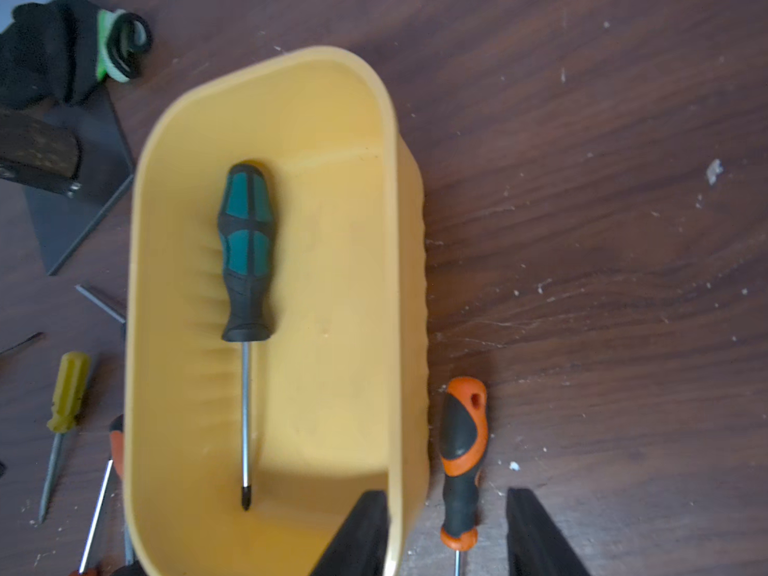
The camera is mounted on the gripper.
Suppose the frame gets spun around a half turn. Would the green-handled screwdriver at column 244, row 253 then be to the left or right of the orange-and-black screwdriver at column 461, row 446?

right

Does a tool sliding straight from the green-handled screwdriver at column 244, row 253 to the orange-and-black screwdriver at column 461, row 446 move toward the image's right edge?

yes

